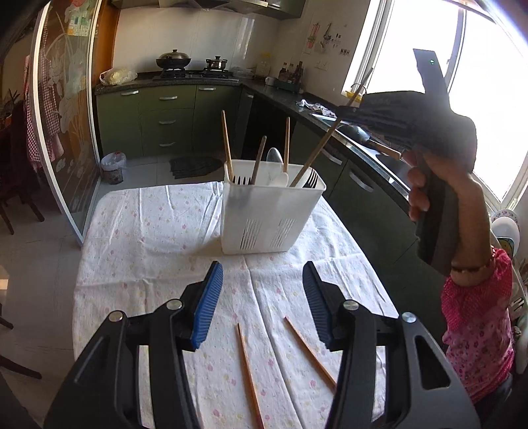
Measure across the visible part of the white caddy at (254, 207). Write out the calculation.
Physical size ≈ 13.7 cm
Endpoints: (222, 206), (311, 211)
Apparent size = √((311 − 222)² + (211 − 206)²) = 89 px
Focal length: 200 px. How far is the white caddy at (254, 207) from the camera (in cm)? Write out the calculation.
Distance = focal length × physical size / apparent size = 200 × 13.7 / 89 = 30.8 cm
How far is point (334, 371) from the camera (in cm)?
23.5
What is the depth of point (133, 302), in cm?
24.9
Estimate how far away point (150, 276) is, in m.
0.289
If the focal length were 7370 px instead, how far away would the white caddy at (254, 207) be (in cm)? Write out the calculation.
Distance = focal length × physical size / apparent size = 7370 × 13.7 / 89 = 1134.5 cm
